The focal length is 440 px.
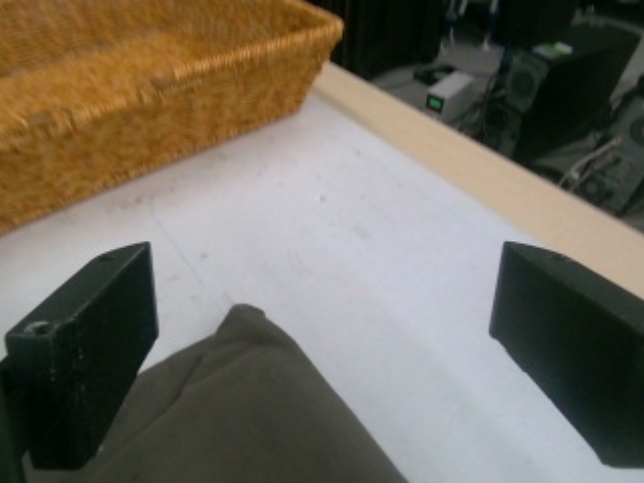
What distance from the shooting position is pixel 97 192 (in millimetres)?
334

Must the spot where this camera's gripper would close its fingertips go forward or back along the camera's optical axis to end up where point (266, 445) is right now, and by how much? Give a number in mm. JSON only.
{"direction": "forward", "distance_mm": 98}

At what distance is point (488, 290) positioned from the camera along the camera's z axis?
0.929ft

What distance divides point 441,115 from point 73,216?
4.692 feet

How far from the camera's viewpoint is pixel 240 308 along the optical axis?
0.265 m

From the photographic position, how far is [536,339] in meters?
0.089

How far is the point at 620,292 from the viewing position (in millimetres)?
77

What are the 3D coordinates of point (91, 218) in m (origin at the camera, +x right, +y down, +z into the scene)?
(-0.175, -0.018, 0.317)

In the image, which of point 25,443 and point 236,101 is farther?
point 236,101

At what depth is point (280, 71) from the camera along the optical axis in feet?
1.182

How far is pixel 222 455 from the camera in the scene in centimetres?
20.6

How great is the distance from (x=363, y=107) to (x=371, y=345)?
296 mm

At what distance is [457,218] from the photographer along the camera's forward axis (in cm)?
32.9

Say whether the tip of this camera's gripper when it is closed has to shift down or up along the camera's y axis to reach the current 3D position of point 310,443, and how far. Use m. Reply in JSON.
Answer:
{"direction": "down", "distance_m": 0.092}

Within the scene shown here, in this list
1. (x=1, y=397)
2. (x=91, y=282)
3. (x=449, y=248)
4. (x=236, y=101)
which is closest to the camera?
(x=1, y=397)

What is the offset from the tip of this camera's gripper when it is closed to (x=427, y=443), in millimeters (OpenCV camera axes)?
(51, 91, 103)

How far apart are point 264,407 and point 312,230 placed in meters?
0.133

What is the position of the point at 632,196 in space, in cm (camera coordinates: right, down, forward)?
(87.2, -12.8, 130.1)

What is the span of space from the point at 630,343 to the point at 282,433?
0.588ft

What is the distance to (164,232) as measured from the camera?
0.310 m

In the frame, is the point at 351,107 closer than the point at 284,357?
No

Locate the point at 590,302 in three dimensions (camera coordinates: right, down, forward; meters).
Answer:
(0.044, 0.010, 0.075)

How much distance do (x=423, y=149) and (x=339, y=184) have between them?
111 millimetres

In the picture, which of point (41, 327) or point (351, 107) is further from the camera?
point (351, 107)

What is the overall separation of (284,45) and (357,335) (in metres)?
0.223

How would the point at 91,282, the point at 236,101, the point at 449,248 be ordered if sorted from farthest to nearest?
1. the point at 236,101
2. the point at 449,248
3. the point at 91,282

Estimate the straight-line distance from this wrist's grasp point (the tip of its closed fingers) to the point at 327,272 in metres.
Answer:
0.177
